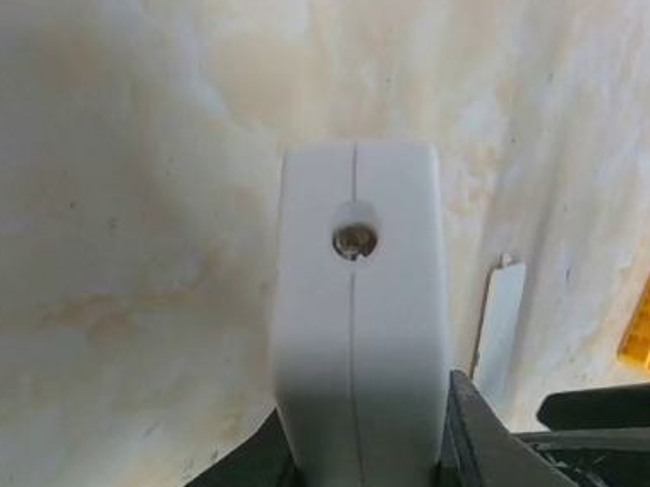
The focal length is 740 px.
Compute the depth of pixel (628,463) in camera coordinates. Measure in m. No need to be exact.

0.21 m.

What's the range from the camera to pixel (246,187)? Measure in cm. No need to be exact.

15 cm.

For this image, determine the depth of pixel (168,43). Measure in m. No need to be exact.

0.13 m.

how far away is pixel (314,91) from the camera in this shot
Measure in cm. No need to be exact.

16 cm.

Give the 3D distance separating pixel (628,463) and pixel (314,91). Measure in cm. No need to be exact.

14 cm.

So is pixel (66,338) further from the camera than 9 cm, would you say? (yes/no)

Yes.

